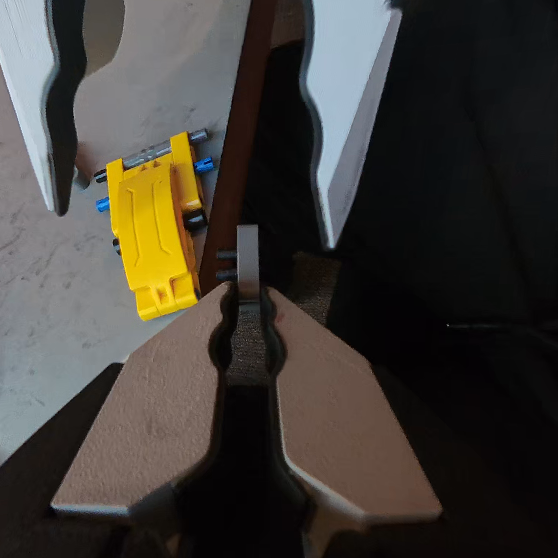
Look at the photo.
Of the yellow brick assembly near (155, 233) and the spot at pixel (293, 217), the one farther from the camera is the spot at pixel (293, 217).
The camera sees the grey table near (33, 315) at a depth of 165 mm.
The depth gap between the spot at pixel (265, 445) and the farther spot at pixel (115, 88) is 77 mm.
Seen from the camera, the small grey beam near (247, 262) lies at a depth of 143 mm.
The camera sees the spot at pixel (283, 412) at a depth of 79 mm.
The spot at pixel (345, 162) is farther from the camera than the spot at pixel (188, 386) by 35 mm.
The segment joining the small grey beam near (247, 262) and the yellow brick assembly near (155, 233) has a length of 37 mm.
